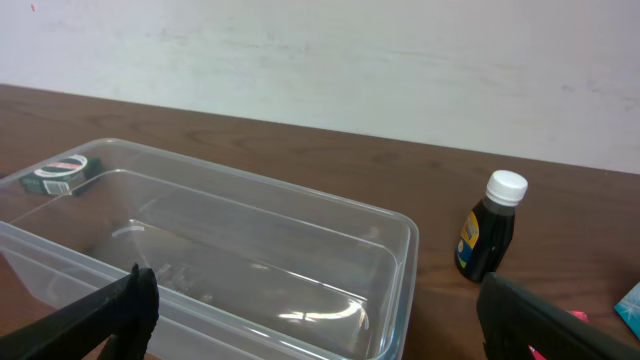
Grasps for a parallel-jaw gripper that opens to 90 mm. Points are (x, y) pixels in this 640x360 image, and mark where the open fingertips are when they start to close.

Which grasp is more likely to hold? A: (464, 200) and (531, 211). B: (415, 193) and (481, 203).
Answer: A

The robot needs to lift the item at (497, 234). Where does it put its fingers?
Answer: [[465, 204], [533, 210]]

